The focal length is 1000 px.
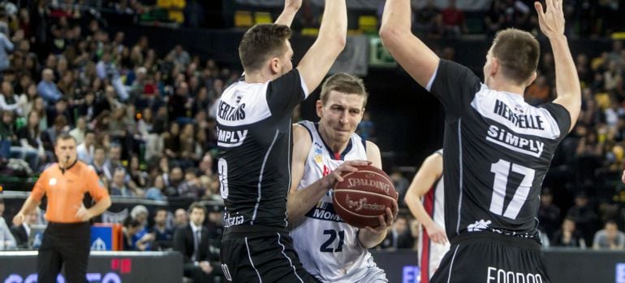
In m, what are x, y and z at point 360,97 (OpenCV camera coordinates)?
(0.29, -0.27, 6.02)

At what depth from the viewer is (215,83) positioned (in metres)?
21.9

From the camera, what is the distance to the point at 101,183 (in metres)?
11.5

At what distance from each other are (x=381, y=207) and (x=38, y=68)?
14.8 meters

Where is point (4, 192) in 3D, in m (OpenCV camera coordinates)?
(-4.34, 0.71, 14.13)

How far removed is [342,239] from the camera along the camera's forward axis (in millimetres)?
6047

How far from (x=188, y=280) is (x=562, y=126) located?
9035mm

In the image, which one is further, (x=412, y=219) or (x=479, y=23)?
(x=479, y=23)

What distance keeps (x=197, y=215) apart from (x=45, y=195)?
2397 millimetres

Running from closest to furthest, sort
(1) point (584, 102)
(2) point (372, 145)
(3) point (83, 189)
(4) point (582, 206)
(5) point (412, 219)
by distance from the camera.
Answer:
1. (2) point (372, 145)
2. (3) point (83, 189)
3. (5) point (412, 219)
4. (4) point (582, 206)
5. (1) point (584, 102)

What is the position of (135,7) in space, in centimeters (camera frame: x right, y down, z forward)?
(-419, -315, 2369)

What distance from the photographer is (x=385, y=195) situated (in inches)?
217

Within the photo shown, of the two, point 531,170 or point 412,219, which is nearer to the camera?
point 531,170

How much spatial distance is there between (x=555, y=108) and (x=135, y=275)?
7.88m

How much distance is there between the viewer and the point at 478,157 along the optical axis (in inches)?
192

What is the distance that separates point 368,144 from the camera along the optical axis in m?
6.43

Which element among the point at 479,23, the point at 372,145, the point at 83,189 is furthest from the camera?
the point at 479,23

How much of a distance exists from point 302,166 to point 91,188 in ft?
18.7

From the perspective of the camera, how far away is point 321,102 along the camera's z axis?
6.17 meters

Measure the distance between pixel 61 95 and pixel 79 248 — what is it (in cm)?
831

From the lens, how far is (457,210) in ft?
16.2

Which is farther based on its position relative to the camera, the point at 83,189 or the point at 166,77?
the point at 166,77

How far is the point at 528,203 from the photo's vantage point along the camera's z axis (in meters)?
4.96
